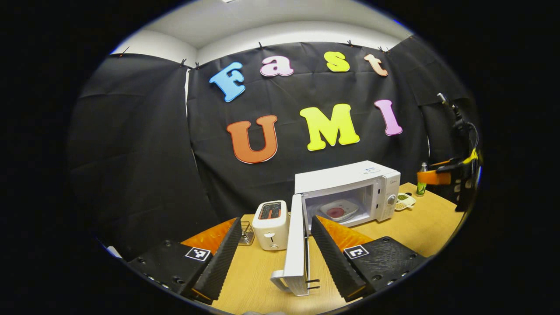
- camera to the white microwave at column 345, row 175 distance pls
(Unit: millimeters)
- 503 millimeters.
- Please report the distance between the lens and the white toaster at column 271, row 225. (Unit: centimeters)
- 40.6 centimeters.
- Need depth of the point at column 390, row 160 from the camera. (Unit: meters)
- 0.752 meters.
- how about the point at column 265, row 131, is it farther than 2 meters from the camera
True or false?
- False.
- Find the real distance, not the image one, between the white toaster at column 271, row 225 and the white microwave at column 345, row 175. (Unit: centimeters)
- 34.9 centimeters.
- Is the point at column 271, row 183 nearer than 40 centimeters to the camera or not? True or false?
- False.
